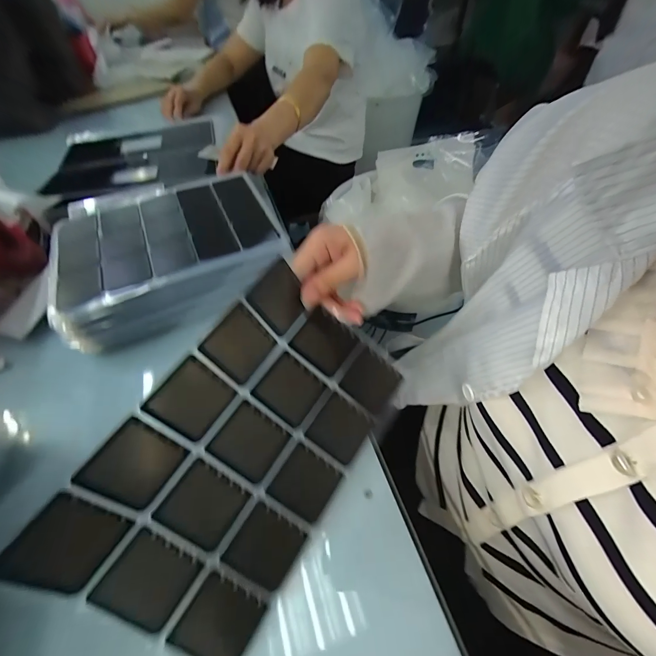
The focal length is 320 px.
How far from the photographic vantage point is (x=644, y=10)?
3.500ft

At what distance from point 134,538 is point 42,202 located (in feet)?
1.82

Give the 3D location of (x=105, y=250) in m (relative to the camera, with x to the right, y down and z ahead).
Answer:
(-0.284, -0.099, 0.409)

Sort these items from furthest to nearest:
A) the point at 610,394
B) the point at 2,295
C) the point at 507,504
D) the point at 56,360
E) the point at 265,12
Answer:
the point at 265,12
the point at 2,295
the point at 56,360
the point at 507,504
the point at 610,394

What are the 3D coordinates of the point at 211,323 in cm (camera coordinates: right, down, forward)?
(-15.7, -0.5, 43.1)

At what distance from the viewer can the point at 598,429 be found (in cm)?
20.4

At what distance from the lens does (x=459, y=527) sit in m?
0.36

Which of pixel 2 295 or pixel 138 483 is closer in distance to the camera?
pixel 138 483

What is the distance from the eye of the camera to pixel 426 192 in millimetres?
1060

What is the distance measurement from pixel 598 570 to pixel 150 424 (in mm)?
311

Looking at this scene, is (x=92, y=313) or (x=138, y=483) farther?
(x=92, y=313)

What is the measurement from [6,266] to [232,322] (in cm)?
46.2

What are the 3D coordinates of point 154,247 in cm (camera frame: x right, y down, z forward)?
(-21.7, -10.1, 40.1)

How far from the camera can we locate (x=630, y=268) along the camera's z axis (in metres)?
0.17

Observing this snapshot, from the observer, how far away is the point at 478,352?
27.5 centimetres

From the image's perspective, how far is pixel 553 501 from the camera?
228 millimetres

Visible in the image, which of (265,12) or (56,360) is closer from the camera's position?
(56,360)

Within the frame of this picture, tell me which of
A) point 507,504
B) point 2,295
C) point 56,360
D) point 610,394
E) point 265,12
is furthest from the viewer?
point 265,12

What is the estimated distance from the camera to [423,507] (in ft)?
1.35

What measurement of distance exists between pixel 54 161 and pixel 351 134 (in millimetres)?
932

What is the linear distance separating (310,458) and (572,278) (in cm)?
22.9

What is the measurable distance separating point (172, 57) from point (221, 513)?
5.779 ft

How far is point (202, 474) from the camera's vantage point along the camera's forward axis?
9.44 inches
